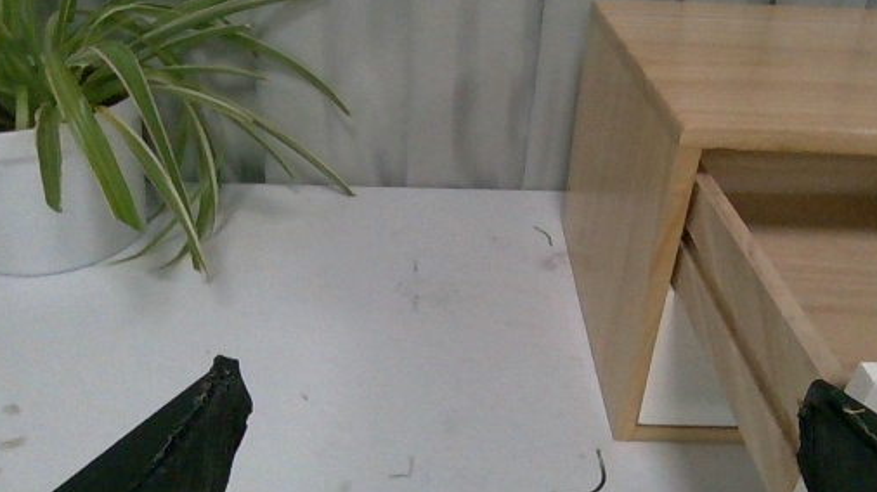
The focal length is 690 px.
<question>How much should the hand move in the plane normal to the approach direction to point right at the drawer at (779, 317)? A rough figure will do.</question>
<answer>0.11 m to the right, 0.08 m down</answer>
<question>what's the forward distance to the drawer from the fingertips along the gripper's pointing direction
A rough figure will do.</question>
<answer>0.12 m</answer>
